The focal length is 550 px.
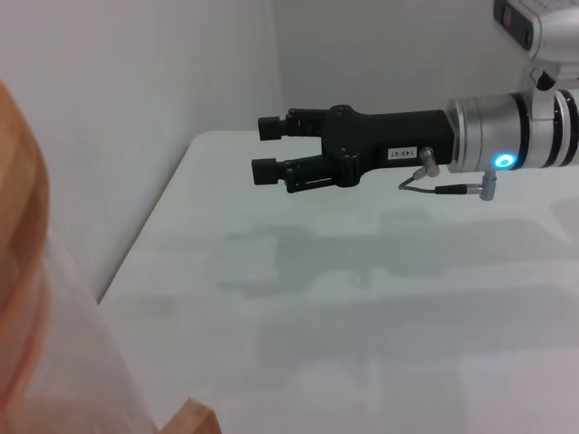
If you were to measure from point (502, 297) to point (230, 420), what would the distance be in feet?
0.777

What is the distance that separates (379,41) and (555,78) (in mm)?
747

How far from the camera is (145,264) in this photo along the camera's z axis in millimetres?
536

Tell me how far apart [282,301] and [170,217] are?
0.600 feet

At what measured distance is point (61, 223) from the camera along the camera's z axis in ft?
1.509

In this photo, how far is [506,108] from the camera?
0.330 m

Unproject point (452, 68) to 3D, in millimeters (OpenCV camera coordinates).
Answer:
(308, -275, 1009)

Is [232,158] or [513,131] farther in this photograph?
[232,158]

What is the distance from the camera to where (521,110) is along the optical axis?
1.077ft

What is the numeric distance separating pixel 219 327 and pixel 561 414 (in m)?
0.257

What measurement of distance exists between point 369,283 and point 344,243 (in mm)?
58

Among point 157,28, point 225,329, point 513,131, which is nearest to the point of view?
point 513,131

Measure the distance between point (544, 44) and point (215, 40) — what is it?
1.919 ft

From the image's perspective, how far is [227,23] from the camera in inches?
33.02

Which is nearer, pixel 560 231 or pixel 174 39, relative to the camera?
pixel 560 231

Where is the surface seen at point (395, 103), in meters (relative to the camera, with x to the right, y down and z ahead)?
(0.220, -0.226, 1.080)

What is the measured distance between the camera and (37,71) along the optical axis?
427 millimetres

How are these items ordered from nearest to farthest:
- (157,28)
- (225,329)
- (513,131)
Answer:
(513,131) < (225,329) < (157,28)

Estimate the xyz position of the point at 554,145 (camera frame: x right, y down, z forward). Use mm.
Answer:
(160, -44, 329)

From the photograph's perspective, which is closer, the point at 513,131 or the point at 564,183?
the point at 513,131

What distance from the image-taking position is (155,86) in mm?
620

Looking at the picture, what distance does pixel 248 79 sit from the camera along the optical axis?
940 millimetres

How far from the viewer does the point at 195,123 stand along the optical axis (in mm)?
734
